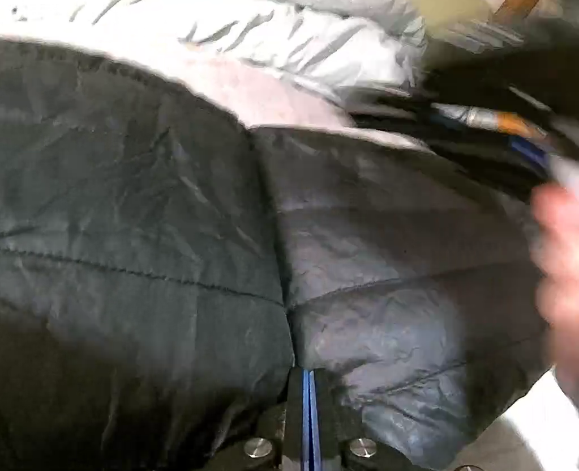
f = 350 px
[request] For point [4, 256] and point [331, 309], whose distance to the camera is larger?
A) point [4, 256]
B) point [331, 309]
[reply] B) point [331, 309]
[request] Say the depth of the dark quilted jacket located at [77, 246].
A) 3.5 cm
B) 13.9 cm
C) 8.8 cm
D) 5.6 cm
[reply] C) 8.8 cm
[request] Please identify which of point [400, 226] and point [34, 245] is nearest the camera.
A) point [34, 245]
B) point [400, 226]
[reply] A) point [34, 245]
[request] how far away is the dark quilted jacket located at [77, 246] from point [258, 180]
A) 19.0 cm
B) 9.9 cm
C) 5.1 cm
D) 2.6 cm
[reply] B) 9.9 cm
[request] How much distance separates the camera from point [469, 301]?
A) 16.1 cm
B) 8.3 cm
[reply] A) 16.1 cm
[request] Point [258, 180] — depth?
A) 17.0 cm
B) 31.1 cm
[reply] A) 17.0 cm
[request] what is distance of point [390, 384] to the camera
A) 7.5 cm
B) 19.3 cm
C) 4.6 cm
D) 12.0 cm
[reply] D) 12.0 cm
